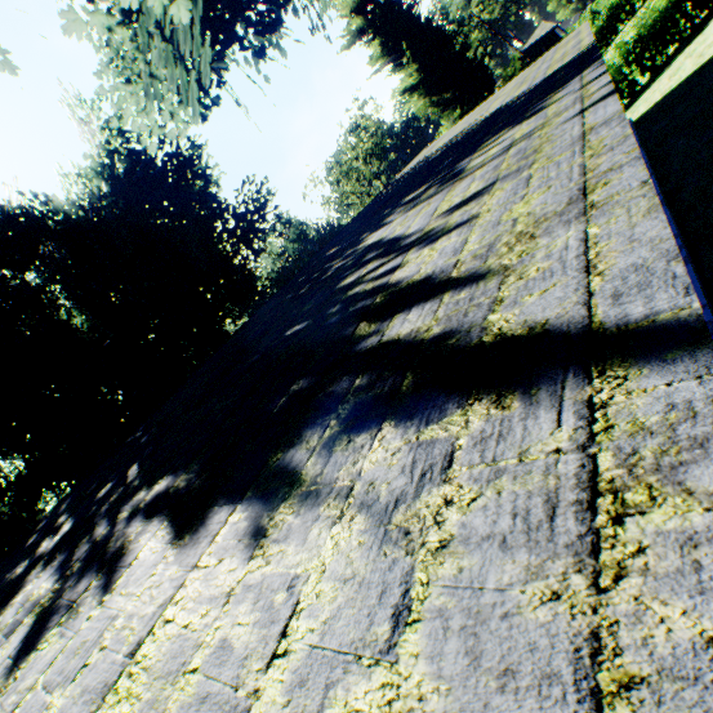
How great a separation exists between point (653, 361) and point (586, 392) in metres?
0.15

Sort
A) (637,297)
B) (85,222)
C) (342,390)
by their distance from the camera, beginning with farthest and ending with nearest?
(85,222) > (342,390) > (637,297)

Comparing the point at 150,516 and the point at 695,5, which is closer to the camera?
the point at 150,516

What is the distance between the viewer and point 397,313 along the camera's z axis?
2.50 metres

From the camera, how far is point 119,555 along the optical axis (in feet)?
7.34

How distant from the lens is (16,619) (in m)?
2.50

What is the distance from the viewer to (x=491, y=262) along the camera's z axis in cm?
218

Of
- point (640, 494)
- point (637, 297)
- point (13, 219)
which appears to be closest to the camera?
point (640, 494)

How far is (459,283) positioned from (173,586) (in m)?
1.93

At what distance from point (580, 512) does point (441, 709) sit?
16.6 inches

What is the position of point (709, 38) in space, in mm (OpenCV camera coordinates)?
(11758, -10626, 14745)

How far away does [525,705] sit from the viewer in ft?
2.00

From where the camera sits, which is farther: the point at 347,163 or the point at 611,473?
the point at 347,163

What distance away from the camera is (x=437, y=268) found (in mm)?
2712

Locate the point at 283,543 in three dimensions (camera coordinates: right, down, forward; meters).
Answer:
(-0.24, 0.61, 1.33)

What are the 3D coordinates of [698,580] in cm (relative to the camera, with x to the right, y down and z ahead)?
(49, 32, 61)

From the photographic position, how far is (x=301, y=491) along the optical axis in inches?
60.0

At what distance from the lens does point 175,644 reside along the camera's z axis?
4.11 feet

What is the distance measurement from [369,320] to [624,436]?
6.56 ft

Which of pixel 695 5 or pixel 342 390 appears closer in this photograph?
pixel 342 390

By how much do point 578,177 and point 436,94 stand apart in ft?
126

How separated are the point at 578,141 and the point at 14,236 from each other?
2177 centimetres

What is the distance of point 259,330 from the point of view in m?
6.13
